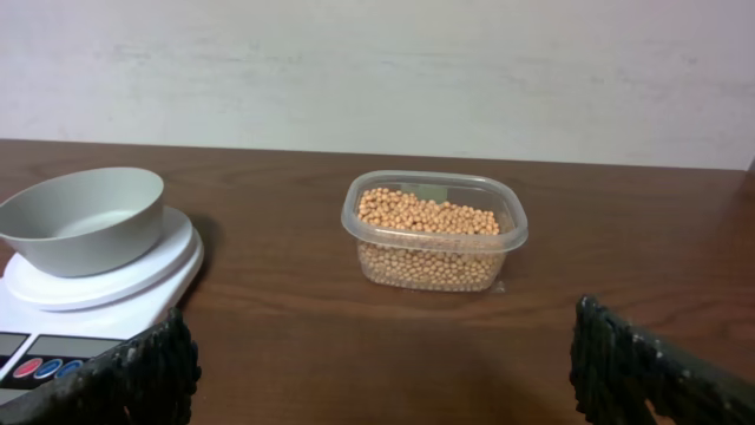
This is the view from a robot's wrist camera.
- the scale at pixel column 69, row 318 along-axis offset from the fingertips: 154 millimeters
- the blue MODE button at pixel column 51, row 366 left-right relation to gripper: left
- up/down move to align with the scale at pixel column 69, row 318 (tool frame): down 123 millimeters
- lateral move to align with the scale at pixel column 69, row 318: left 233 millimeters
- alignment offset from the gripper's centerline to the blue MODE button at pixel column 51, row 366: left 220 millimeters; down 132 millimeters
